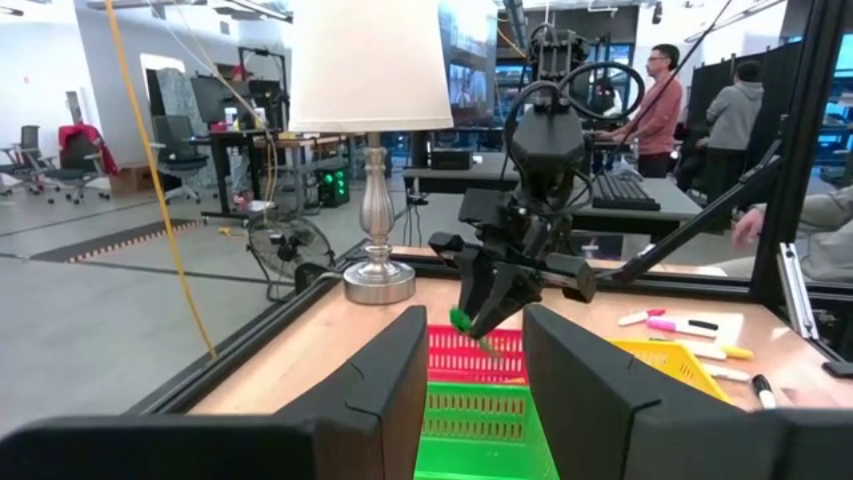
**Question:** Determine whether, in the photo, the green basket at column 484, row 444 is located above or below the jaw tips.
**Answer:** below

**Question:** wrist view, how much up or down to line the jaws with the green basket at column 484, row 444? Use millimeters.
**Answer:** down: 265

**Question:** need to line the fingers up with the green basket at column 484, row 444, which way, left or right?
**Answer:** right

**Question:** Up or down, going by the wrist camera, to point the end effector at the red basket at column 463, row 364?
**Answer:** down

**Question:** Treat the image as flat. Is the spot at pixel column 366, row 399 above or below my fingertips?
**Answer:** below

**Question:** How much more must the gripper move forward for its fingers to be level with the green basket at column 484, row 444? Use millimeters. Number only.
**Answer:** 225

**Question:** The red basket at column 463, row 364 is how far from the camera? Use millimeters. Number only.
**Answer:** 534

